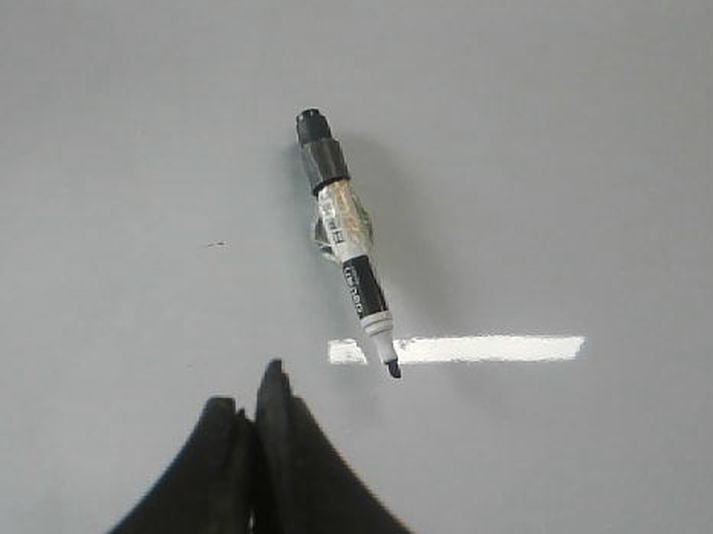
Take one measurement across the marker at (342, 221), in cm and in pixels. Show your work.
Real size ≈ 12.7 cm
Endpoints: (300, 114), (397, 357)
Size in the image = √((397 - 300)² + (357 - 114)²) = 262 px
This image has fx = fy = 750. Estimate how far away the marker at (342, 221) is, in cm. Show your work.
Distance from the camera = focal length · real size / size in the image = 750 · 12.7 / 262 = 36.4 cm
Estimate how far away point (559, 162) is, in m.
0.382
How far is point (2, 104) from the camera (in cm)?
39.9
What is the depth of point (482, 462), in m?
0.356
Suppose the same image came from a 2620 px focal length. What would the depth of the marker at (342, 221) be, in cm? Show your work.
Distance from the camera = focal length · real size / size in the image = 2620 · 12.7 / 262 = 127.0 cm
